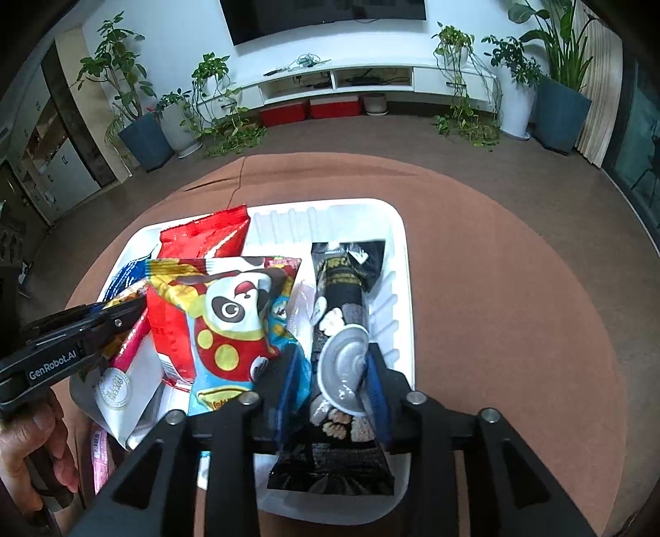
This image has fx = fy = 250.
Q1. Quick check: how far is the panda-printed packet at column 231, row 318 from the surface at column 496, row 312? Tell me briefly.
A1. approx 6.5 inches

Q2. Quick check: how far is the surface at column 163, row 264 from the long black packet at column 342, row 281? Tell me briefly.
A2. approx 3.7 inches

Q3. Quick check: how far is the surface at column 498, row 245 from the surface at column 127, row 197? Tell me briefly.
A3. approx 99.8 inches

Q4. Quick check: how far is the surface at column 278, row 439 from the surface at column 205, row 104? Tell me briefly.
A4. approx 82.6 inches

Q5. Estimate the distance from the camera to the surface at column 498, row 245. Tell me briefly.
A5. Estimated at 7.1 inches.

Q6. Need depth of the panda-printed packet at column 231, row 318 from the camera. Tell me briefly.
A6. Close to 3.9 inches.

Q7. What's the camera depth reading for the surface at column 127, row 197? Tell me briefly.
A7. 63.4 inches from the camera.

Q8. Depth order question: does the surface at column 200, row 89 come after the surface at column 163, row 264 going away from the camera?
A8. yes

